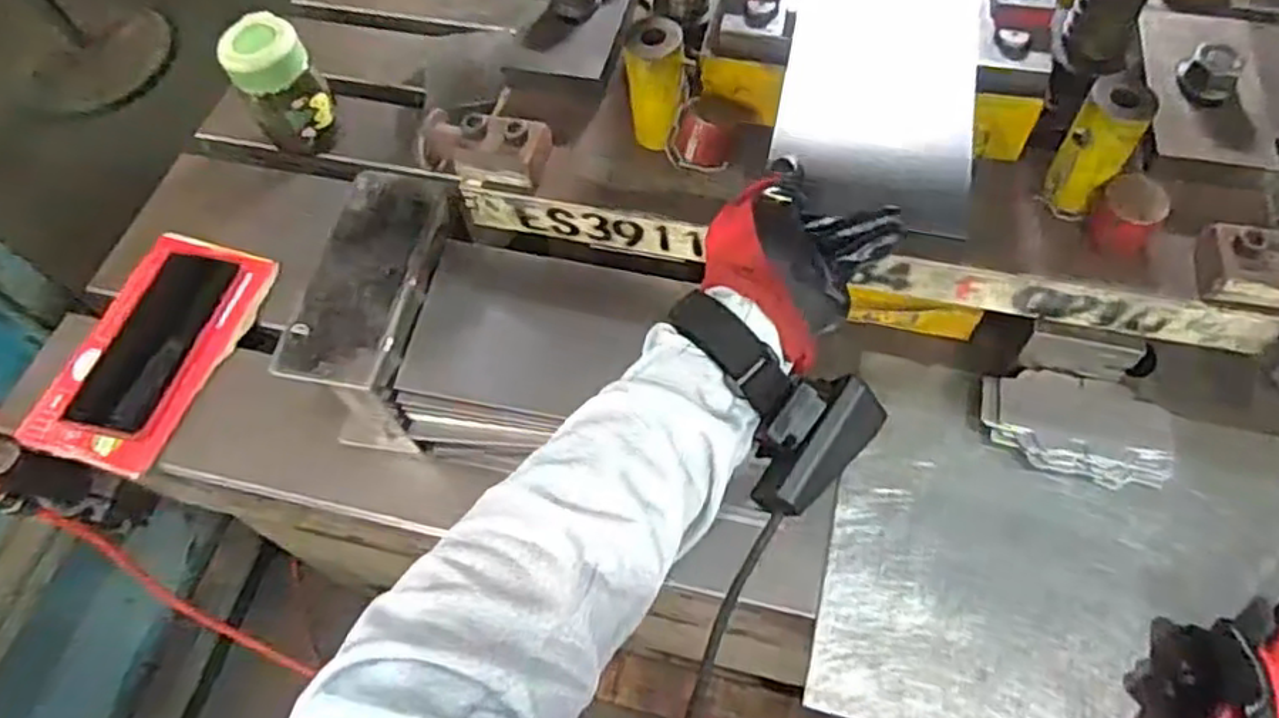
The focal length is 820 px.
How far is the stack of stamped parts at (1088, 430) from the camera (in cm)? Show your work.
Edges: (978, 414), (1174, 449)
True span ≈ 14.6 cm
Span in pixels = √((1174 - 978)² + (449 - 414)²) = 199 px
Depth = focal length × true span / span in pixels = 820 × 14.6 / 199 = 60.2 cm
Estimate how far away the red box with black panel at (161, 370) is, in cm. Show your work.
Edges: (226, 247), (75, 462)
True span ≈ 21.8 cm
Span in pixels = √((226 - 75)² + (462 - 247)²) = 263 px
Depth = focal length × true span / span in pixels = 820 × 21.8 / 263 = 68.0 cm
